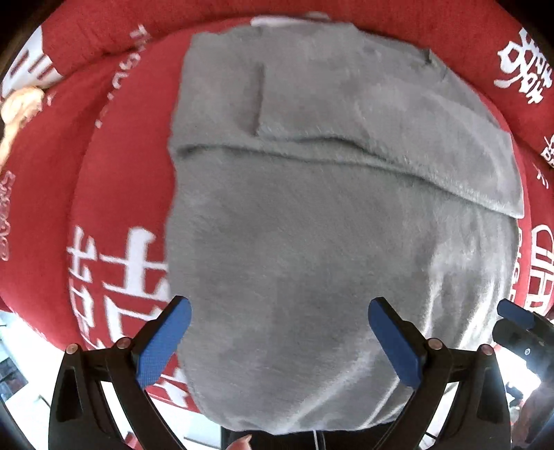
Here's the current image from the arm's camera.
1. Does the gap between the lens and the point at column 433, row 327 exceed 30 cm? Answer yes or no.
No
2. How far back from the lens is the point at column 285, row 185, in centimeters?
Around 16.0 cm
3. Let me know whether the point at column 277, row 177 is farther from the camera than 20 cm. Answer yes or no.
No
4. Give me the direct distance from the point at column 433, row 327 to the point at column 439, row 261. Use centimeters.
Around 7.0 cm
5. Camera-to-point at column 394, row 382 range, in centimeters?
Around 16.5 cm
